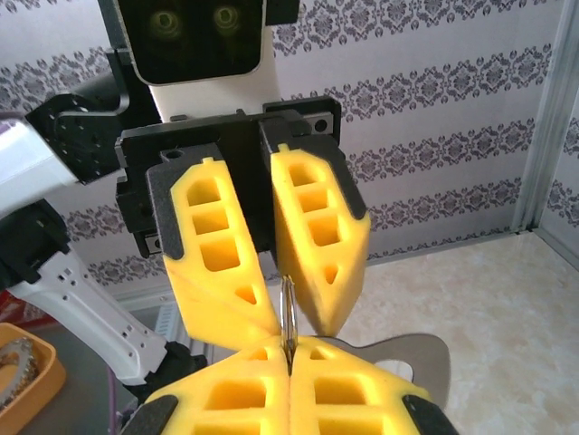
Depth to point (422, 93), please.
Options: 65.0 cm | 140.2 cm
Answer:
65.0 cm
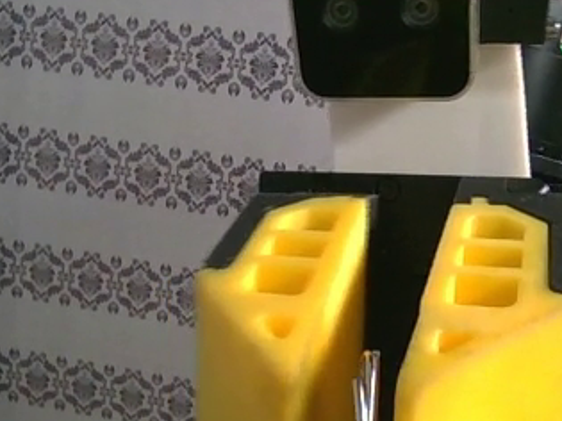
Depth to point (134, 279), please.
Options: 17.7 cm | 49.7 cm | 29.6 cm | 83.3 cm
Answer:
83.3 cm
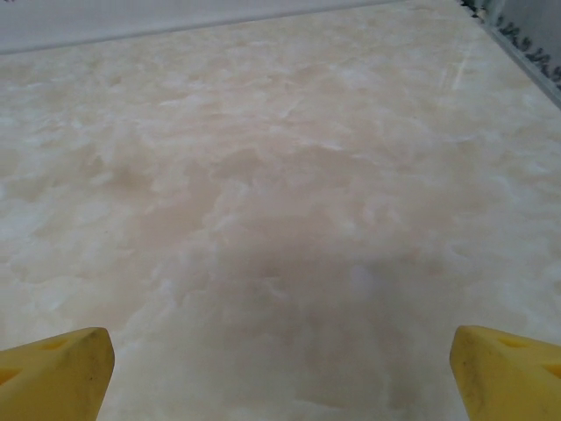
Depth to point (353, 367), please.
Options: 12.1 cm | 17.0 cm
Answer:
17.0 cm
